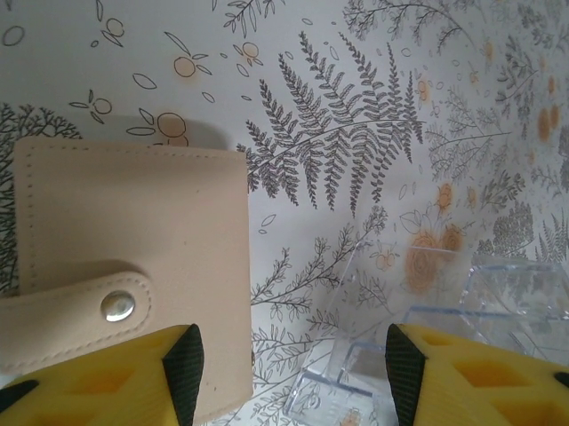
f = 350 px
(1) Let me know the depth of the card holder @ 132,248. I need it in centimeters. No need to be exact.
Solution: Around 12 cm
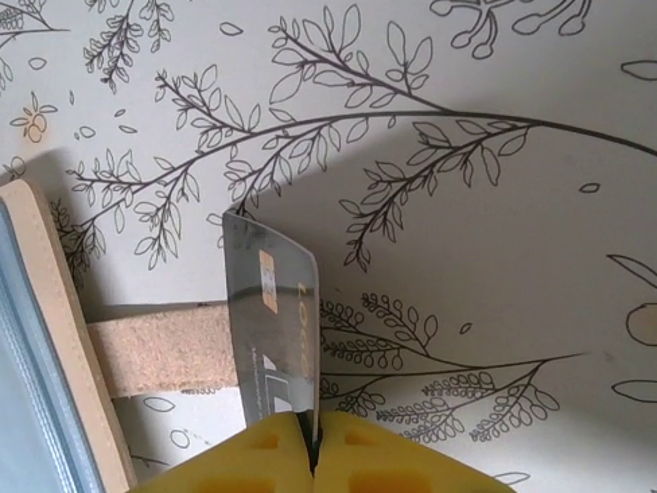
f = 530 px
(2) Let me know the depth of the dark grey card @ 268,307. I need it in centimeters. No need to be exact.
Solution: Around 11 cm
